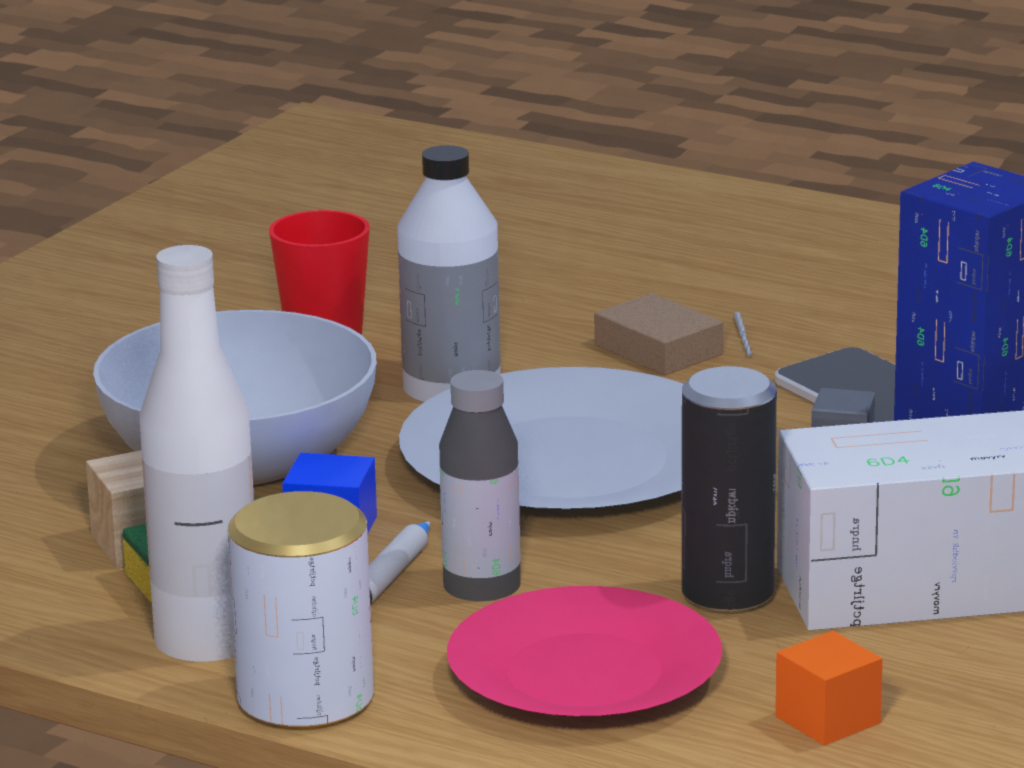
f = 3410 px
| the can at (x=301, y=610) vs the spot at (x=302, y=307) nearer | the can at (x=301, y=610) |
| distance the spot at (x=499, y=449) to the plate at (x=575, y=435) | 0.24 metres |
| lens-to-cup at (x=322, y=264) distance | 2.22 metres |
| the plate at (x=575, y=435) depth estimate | 2.16 metres |
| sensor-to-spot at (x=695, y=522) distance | 1.92 metres |
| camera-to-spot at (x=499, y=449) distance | 1.93 metres |
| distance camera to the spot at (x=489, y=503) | 1.94 metres |
